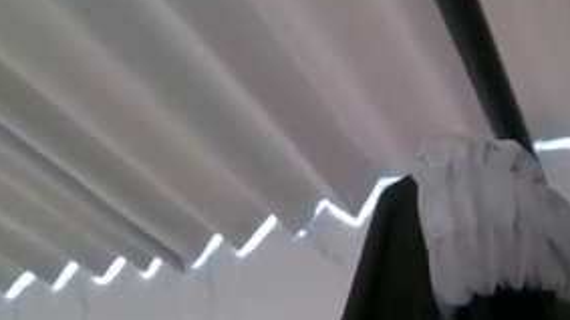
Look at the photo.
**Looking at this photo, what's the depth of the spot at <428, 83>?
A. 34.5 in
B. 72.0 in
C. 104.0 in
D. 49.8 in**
D.

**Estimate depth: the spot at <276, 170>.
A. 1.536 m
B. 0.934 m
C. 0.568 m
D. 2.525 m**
A.

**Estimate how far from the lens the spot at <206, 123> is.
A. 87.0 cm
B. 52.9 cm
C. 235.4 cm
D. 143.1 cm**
D.

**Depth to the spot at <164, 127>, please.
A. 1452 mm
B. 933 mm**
A.

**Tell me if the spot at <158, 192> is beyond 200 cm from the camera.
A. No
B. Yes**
A.

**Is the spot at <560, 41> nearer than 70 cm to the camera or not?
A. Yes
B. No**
B.

